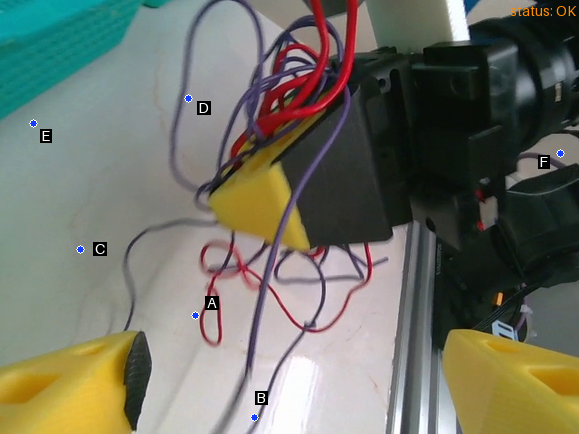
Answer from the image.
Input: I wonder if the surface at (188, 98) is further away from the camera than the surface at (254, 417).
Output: yes
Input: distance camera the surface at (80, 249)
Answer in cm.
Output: 22.6
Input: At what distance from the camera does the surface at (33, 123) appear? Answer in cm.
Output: 25.5
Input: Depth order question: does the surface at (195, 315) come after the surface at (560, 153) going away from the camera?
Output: no
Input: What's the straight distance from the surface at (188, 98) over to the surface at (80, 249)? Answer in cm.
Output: 18.3
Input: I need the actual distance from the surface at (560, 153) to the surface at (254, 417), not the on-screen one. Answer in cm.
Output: 62.5
